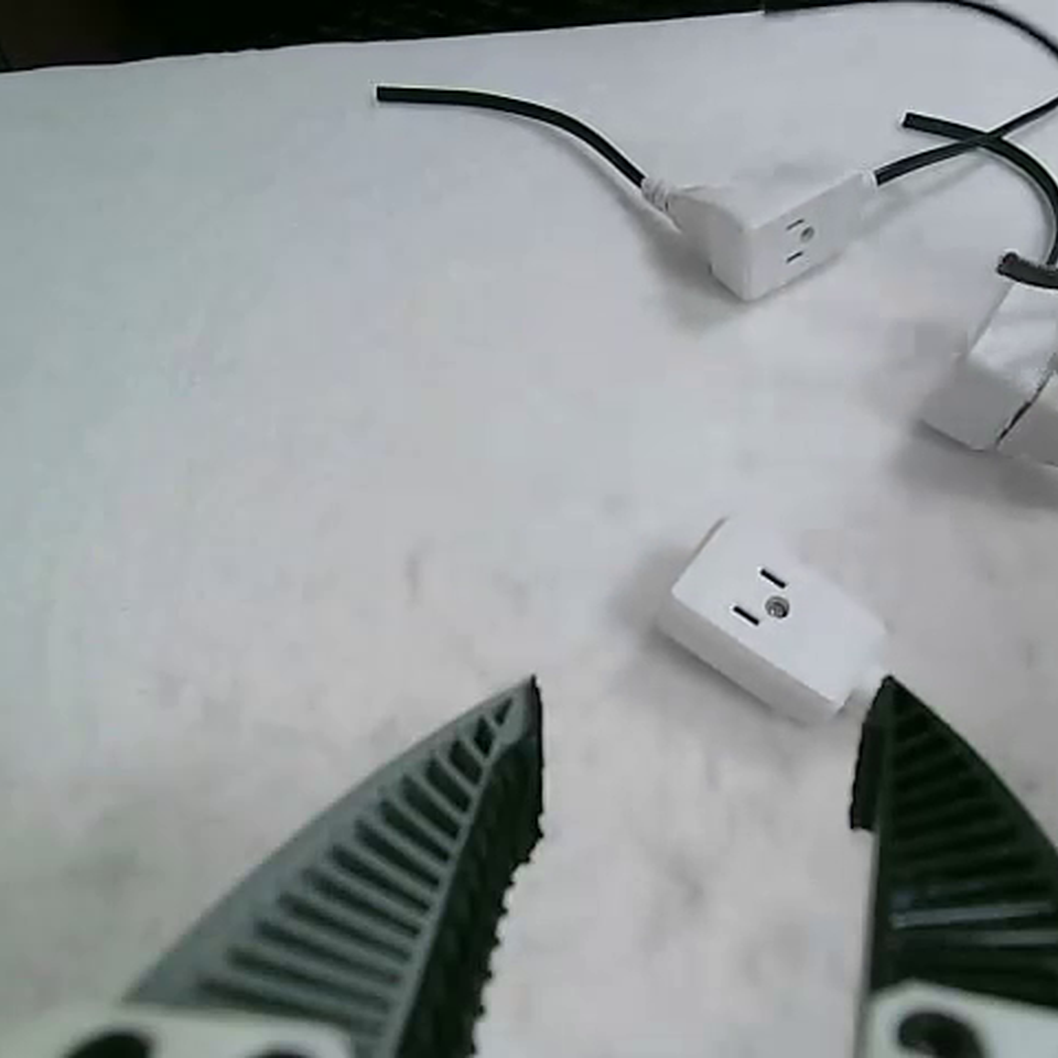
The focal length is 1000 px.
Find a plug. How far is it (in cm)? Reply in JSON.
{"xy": [746, 607], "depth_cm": 21.6}
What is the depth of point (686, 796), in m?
0.213
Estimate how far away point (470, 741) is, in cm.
11.4
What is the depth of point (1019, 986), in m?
0.079
